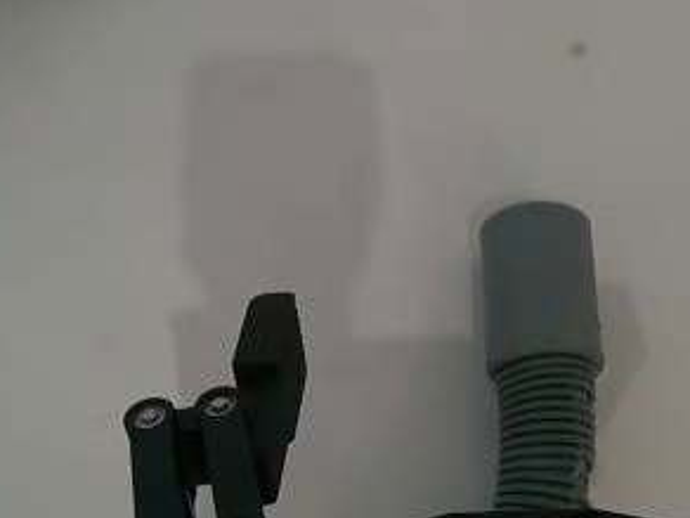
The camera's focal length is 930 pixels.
Query: Could you check which is nearer to the camera, the point at <173, 289> or the long hose at pixel <537, 273>?
Result: the long hose at pixel <537, 273>
Query: The point at <336, 126> or the point at <34, 486>, farther from camera?
Result: the point at <336, 126>
Query: Checking: how far is the point at <669, 320> from my camera right now? Say it as you would aloud.
Result: two hundred seventy millimetres
Query: What's the distance from my viewpoint to the point at <672, 98>? Say it as you would aloud.
Result: three hundred two millimetres
Query: Say the depth of the point at <509, 334>. Say it as you would aloud.
Result: two hundred twenty-four millimetres
